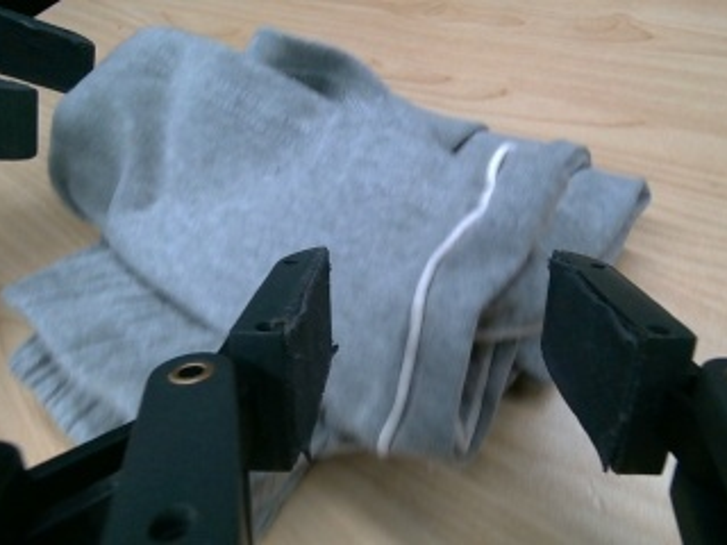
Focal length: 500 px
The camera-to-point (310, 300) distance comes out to 9 cm.
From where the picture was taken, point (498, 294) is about 12 cm away.
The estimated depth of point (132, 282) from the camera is 20 cm.
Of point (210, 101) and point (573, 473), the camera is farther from point (210, 101).
